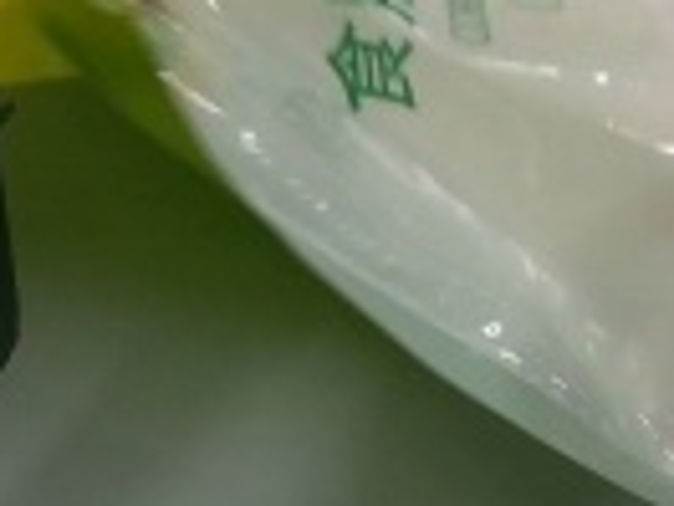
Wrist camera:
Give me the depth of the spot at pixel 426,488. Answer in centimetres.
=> Approximately 13.7 cm.
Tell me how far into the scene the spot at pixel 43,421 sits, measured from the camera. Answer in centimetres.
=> Approximately 12.3 cm.
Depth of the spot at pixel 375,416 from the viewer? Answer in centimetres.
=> 14.0 cm or so.
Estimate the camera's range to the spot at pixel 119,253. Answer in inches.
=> 5.2 in.
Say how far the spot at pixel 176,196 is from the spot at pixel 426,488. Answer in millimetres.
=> About 48 mm apart.
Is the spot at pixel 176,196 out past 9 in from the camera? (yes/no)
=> No
